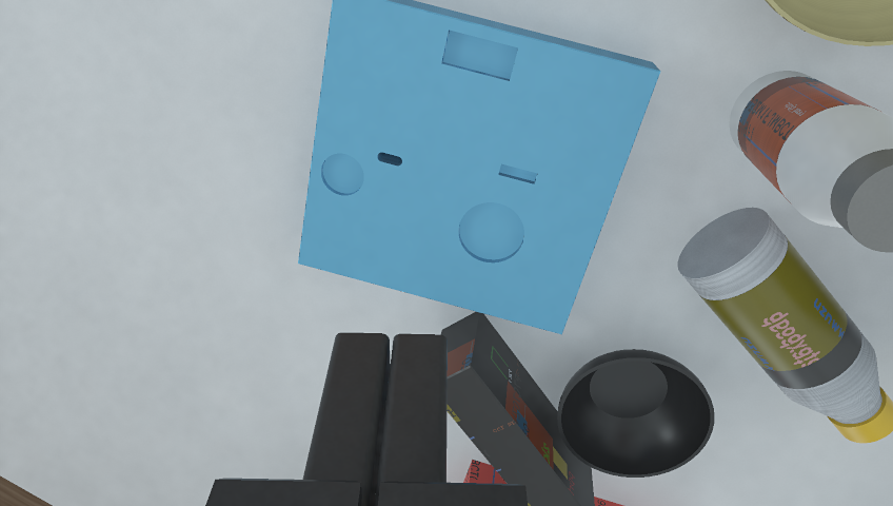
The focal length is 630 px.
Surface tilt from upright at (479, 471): 0°
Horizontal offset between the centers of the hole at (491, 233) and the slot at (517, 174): 3.4 cm
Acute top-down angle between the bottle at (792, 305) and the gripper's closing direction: 45°
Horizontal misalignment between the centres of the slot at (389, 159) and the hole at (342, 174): 2.6 cm
